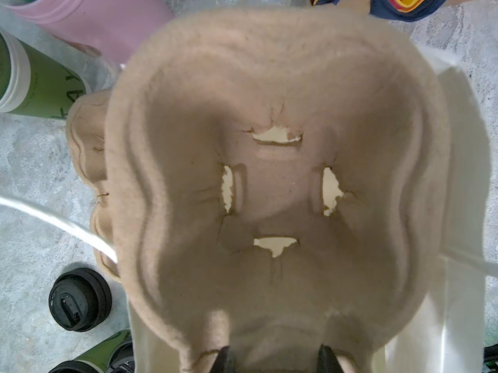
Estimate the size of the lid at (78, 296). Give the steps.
Actual span ~ 8.6 cm
Edges: (68, 272), (92, 328)
Span in pixels = sqrt((92 - 68)**2 + (328 - 272)**2) = 61 px
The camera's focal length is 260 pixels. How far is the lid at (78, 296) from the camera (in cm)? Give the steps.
Distance from the camera = focal length * actual span / span in pixels = 260 * 8.6 / 61 = 36.7 cm
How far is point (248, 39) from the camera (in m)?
0.077
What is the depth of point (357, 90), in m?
0.088
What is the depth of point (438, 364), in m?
0.175
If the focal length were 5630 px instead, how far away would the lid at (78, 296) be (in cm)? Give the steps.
Distance from the camera = focal length * actual span / span in pixels = 5630 * 8.6 / 61 = 793.7 cm
